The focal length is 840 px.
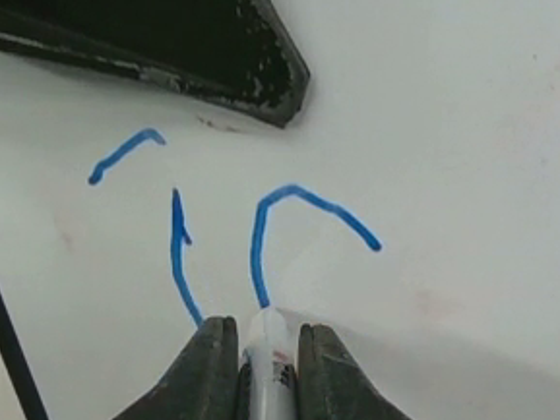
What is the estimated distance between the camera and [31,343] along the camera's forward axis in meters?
0.202

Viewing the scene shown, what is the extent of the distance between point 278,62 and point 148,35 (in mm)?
26

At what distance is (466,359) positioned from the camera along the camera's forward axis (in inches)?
6.79

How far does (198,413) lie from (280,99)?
8.8 centimetres

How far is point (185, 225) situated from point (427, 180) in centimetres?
5.4

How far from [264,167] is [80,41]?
45 millimetres

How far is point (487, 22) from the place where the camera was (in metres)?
0.161

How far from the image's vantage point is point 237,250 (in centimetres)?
18.4

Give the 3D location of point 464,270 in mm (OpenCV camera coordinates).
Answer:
(38, 12, 171)

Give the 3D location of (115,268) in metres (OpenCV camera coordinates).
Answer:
(-0.038, 0.013, 0.193)

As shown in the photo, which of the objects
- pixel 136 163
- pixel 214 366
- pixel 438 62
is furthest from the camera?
pixel 136 163

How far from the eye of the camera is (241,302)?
18.6cm

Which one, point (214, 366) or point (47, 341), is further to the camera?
point (47, 341)

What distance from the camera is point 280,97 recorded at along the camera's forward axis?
0.171 meters

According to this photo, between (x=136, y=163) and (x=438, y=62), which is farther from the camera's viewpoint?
(x=136, y=163)

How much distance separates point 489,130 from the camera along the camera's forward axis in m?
0.165

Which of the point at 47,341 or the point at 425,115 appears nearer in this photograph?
the point at 425,115

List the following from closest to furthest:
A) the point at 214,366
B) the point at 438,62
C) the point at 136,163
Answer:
1. the point at 214,366
2. the point at 438,62
3. the point at 136,163

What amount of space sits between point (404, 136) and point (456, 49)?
0.78 inches

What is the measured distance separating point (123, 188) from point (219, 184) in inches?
0.91

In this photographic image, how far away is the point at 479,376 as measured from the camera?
0.564ft

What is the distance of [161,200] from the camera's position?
18.8cm

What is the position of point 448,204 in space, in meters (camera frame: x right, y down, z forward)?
(0.034, -0.001, 0.170)
